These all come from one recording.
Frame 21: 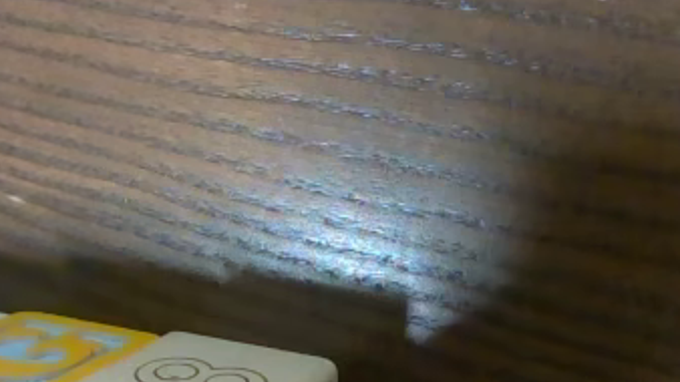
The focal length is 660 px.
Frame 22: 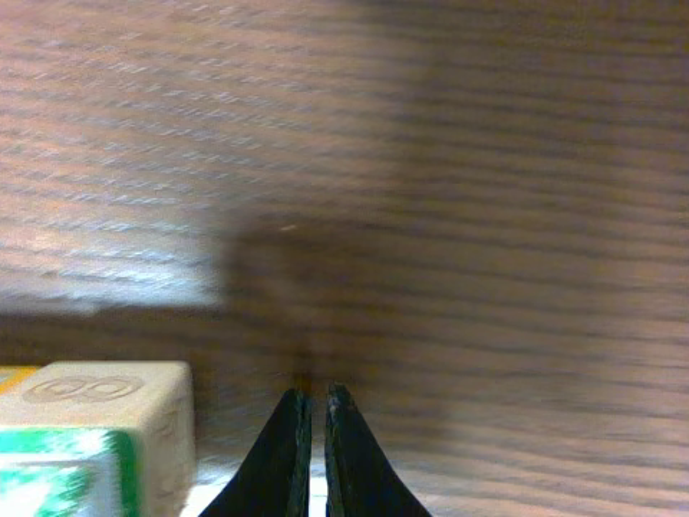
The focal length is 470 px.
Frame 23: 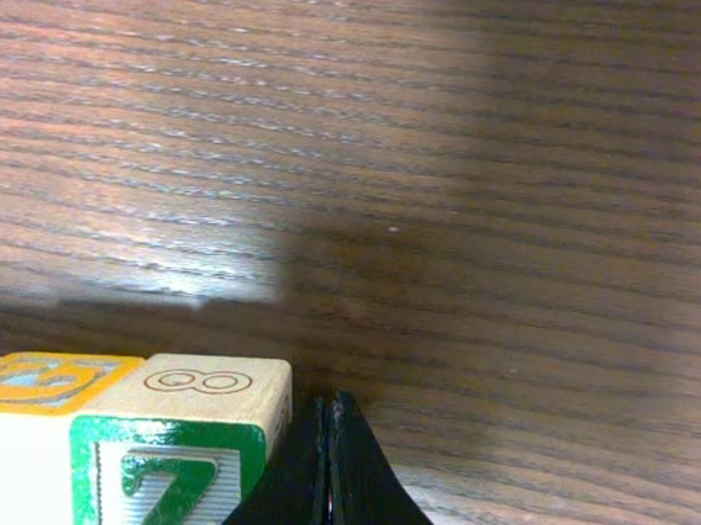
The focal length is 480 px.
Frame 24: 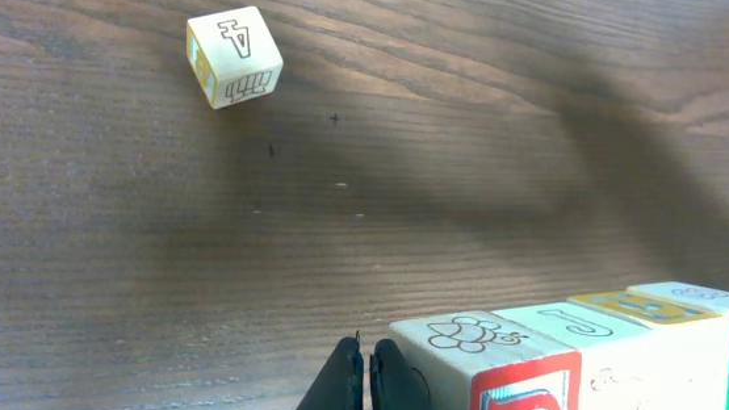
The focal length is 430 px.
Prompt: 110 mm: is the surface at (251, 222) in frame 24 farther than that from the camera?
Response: yes

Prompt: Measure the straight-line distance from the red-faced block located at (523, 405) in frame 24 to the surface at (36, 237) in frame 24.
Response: About 176 mm, straight-line.

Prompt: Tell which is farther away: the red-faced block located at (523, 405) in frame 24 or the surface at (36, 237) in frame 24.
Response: The surface at (36, 237) in frame 24 is deeper.

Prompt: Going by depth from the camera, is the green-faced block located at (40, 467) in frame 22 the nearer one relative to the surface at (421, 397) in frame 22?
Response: yes

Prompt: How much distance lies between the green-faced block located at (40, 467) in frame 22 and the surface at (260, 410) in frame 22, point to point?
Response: That's roughly 43 mm.

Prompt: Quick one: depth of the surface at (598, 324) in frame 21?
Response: Close to 84 mm.

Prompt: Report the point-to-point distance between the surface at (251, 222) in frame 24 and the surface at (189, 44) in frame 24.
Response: I get 81 mm.

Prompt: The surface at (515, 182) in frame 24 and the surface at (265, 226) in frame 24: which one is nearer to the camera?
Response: The surface at (265, 226) in frame 24, by the look of it.

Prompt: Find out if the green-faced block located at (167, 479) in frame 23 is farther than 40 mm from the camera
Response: yes

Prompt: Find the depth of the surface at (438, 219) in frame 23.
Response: 94 mm or so.

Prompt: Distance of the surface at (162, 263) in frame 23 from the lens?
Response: About 95 mm from the camera.

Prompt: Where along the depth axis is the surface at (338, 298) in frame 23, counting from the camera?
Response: About 96 mm from the camera.

